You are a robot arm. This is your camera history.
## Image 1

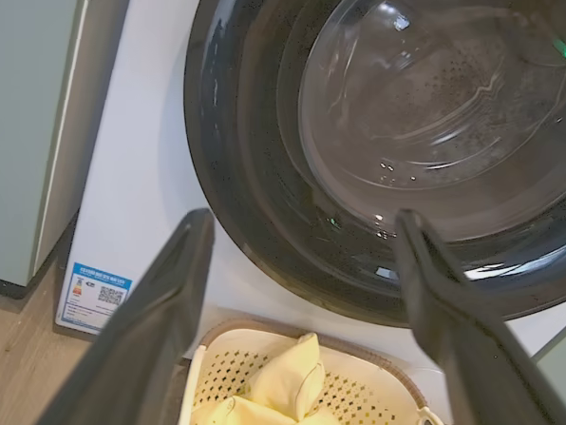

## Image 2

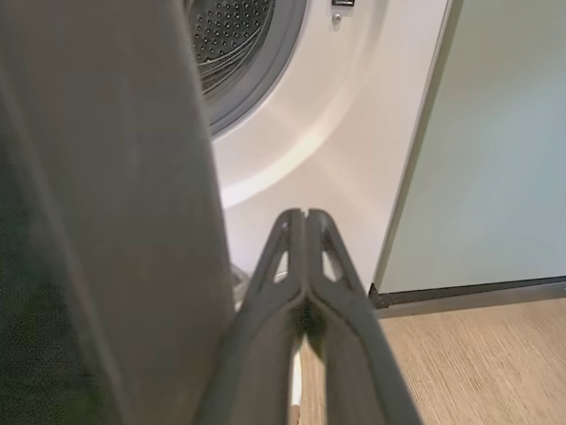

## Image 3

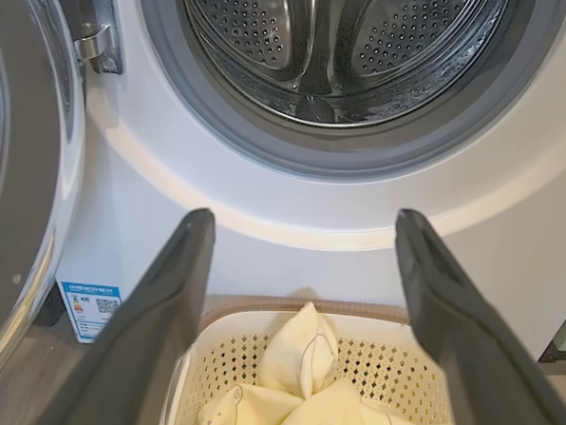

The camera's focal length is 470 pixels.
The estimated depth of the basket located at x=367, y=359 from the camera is 55 centimetres.
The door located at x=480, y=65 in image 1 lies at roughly 40 centimetres from the camera.
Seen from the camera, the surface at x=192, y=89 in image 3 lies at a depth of 39 centimetres.
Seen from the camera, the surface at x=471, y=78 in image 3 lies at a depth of 39 centimetres.
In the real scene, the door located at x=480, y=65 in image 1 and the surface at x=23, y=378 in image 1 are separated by 62 centimetres, point to point.
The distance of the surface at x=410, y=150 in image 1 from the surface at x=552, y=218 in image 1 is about 15 centimetres.
